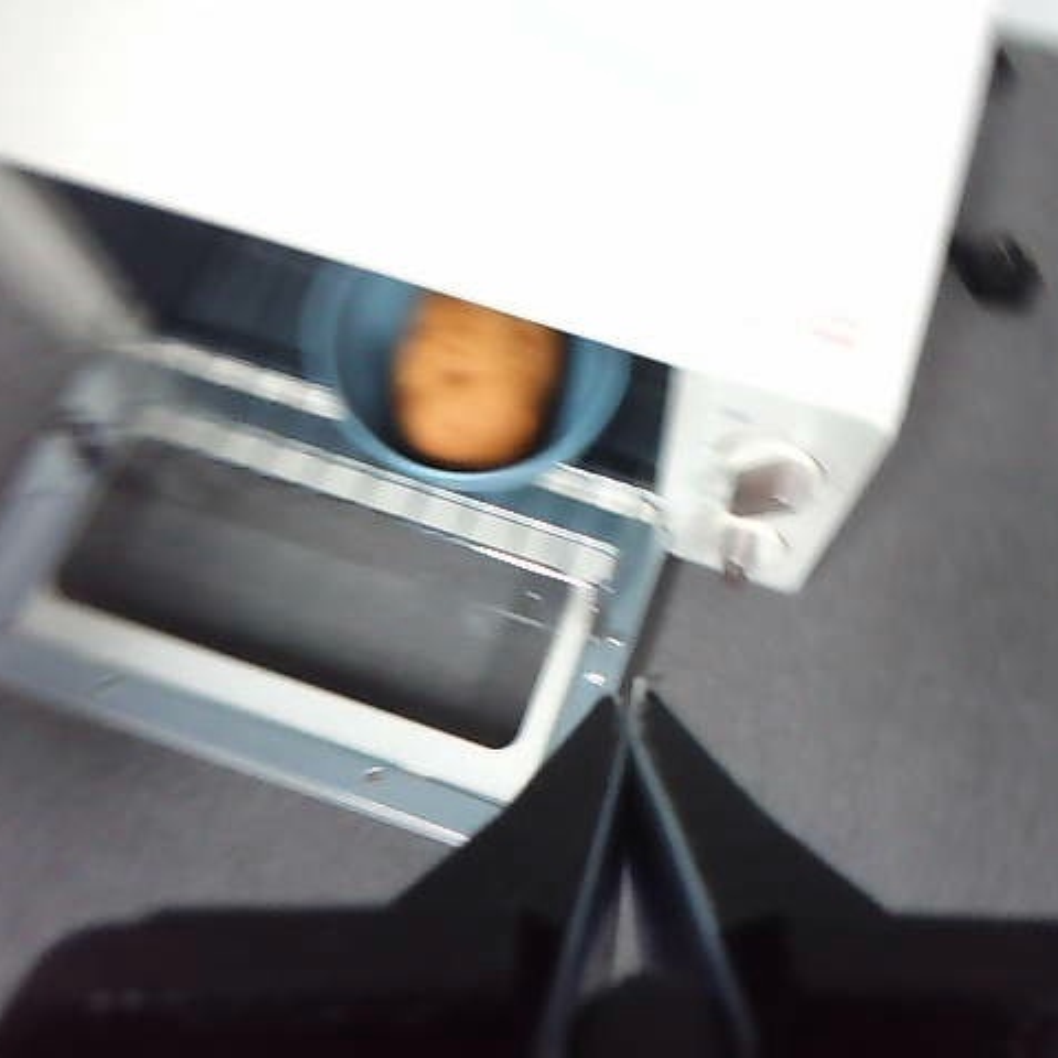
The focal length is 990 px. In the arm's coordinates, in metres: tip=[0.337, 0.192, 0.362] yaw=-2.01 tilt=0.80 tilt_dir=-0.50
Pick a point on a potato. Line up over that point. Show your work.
Potato: at (470, 380)
Where the gripper would land: (576, 900)
Offset right in the image ≈ -0.051 m
Offset up in the image ≈ 0.179 m
Image right, in the arm's axes = (cos(yaw), sin(yaw)) = (cos(-2.01), sin(-2.01)) = (-0.425, -0.905)
Image up, in the arm's axes = (-sin(yaw), cos(yaw)) = (0.905, -0.425)
Move = offset right × image right + offset up × image up = -0.051 × (-0.425, -0.905) + 0.179 × (0.905, -0.425) = (0.184, -0.030) m
Target = tip + move = (0.337, 0.192) + (0.184, -0.030) = (0.521, 0.162) m
Distance to move = √(0.184² + (-0.030)²) = 0.186 m
Lined up to begin with (within 0.02 m)? 0.186 ≥ 0.02, so no
